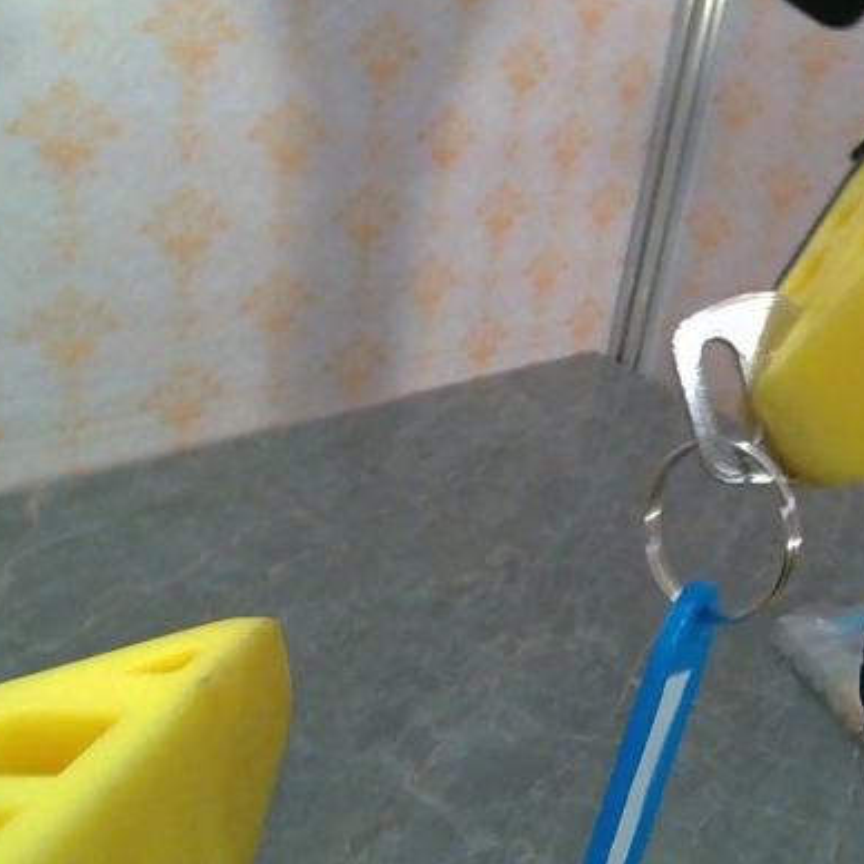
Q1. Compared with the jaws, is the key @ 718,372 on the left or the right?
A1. right

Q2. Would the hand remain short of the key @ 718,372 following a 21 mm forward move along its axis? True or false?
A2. true

